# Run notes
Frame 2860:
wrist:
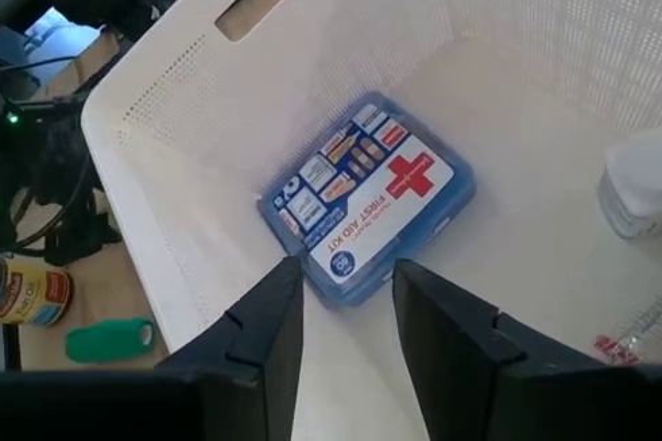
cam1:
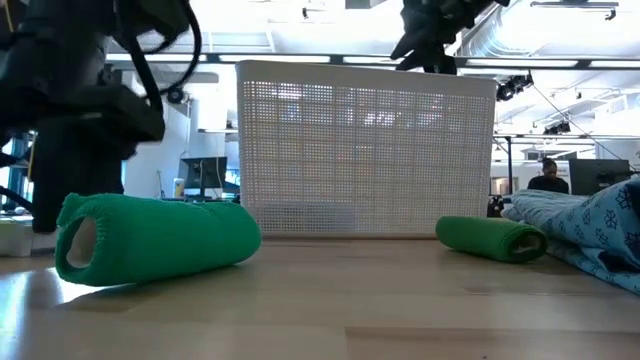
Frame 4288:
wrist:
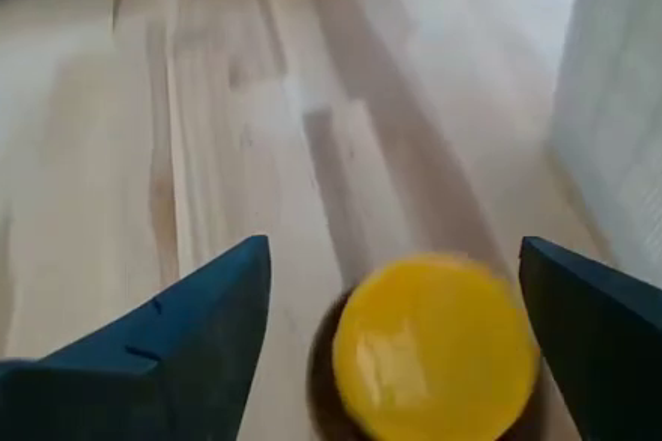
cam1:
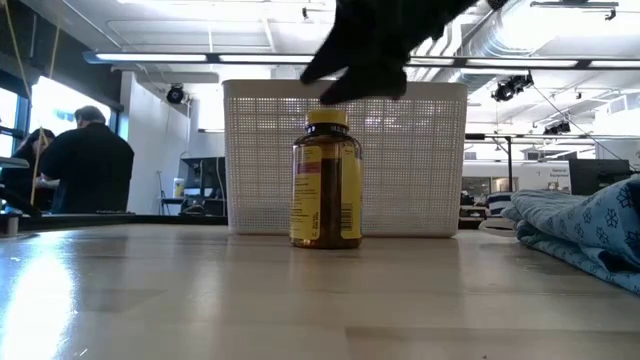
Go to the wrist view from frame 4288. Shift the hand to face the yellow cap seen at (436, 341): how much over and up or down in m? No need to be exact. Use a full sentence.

The in-plane displacement between the gripper axis and the yellow cap seen at (436, 341) amounts to 0.01 m to the right and 0.02 m down.

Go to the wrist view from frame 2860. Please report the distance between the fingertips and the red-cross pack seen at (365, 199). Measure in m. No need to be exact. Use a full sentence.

The distance separating the red-cross pack seen at (365, 199) from the fingertips is 0.25 m.

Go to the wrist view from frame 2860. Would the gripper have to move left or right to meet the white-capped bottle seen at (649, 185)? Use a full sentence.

Relative to the end effector, the white-capped bottle seen at (649, 185) falls on the right.

